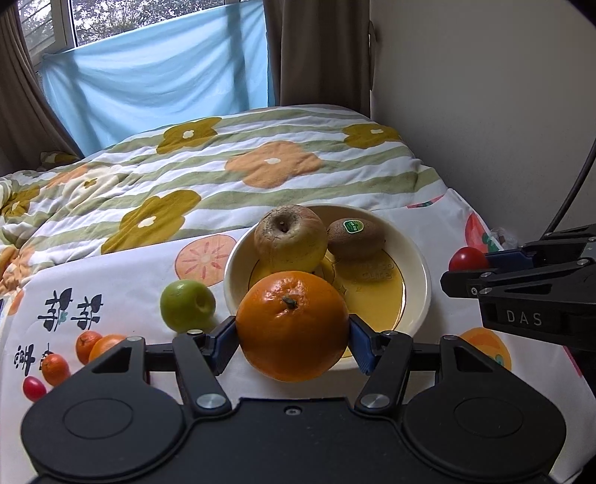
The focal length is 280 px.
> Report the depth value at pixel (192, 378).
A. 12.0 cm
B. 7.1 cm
B
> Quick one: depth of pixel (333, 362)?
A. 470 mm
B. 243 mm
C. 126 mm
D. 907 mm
C
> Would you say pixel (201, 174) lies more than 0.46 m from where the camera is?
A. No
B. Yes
B
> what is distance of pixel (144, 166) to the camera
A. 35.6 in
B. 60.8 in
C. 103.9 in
A
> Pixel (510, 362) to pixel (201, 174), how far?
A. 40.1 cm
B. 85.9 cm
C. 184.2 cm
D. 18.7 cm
B
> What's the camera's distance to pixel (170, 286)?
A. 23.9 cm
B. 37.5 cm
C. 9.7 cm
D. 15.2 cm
A
